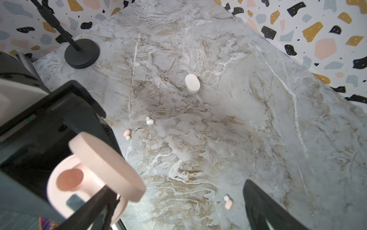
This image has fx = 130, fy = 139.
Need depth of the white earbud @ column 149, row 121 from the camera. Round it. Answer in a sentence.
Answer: Along the camera's viewing axis, the white earbud @ column 149, row 121 is 38 cm out.
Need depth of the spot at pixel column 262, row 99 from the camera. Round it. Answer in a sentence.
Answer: Along the camera's viewing axis, the spot at pixel column 262, row 99 is 41 cm out.
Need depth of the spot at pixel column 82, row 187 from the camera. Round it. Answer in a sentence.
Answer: Along the camera's viewing axis, the spot at pixel column 82, row 187 is 10 cm out.
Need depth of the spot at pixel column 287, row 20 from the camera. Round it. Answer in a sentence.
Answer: Along the camera's viewing axis, the spot at pixel column 287, row 20 is 43 cm out.
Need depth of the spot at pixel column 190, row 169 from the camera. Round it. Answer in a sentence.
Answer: Along the camera's viewing axis, the spot at pixel column 190, row 169 is 35 cm out.
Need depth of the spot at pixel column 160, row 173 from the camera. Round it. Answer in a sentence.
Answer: Along the camera's viewing axis, the spot at pixel column 160, row 173 is 34 cm out.
